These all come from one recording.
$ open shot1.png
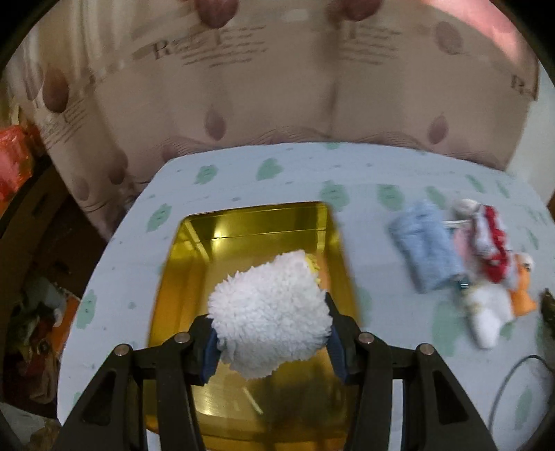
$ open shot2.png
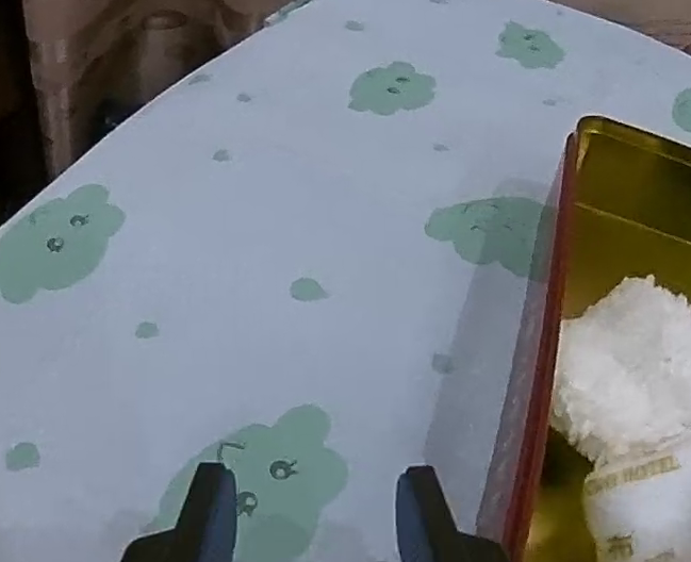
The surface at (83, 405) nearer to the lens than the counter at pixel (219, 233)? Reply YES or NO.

YES

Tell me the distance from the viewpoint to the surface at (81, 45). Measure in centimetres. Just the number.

57.1

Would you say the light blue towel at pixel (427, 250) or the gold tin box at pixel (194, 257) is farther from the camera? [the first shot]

gold tin box

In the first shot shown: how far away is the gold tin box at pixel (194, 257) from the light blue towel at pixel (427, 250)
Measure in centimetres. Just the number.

27.7

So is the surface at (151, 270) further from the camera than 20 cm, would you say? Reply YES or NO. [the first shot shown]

YES

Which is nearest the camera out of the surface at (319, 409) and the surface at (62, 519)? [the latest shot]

surface at (62, 519)

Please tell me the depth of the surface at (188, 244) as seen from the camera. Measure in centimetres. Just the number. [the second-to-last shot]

24.2

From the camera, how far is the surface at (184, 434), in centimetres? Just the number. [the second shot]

19.0

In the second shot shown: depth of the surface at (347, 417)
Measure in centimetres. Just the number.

19.9

